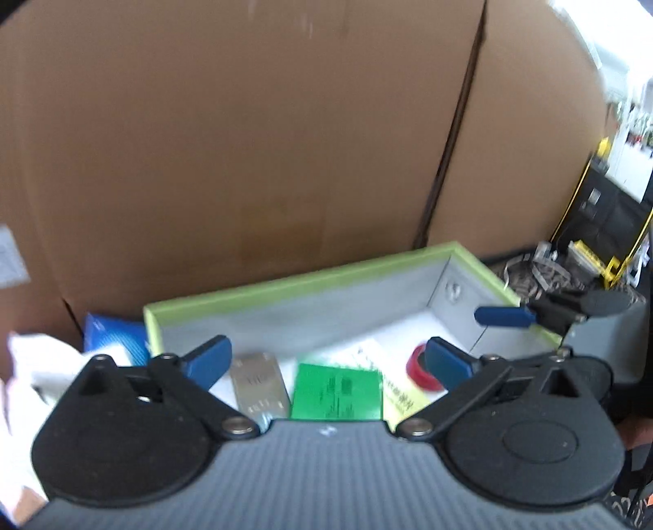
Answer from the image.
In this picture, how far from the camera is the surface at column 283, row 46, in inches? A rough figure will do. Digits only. 5
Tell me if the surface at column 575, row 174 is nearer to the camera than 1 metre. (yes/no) Yes.
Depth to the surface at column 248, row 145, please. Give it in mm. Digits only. 169
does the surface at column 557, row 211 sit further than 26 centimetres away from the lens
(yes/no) Yes.
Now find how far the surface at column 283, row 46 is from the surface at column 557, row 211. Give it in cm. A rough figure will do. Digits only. 66
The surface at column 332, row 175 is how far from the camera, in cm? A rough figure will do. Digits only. 21
